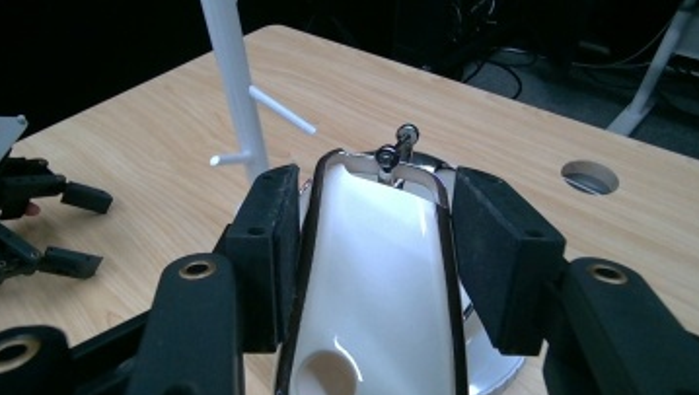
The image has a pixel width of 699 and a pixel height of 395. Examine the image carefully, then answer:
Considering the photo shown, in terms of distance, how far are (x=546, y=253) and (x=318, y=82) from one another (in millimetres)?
517

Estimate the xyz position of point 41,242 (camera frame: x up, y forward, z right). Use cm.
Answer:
(-4.1, 37.9, -28.0)

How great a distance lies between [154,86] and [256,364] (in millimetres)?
443

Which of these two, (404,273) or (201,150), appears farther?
(201,150)

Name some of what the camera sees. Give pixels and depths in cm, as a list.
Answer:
- white handle (378, 285): 9.4 cm

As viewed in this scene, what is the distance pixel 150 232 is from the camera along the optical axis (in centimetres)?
38.2

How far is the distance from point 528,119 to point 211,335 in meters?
0.484

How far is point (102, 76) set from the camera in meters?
0.897

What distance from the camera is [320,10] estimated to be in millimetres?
1485

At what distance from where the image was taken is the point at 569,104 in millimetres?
1613

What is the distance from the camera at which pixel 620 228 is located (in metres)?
0.358

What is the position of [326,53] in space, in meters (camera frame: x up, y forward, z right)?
(0.212, 0.615, -0.034)

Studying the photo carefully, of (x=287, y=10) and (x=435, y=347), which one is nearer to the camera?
(x=435, y=347)

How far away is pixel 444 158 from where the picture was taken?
42.9 centimetres

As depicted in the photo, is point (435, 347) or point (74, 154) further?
point (74, 154)

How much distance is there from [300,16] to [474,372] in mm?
1401

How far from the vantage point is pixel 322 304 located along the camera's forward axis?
0.093 meters

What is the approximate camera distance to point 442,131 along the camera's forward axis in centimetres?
46.7
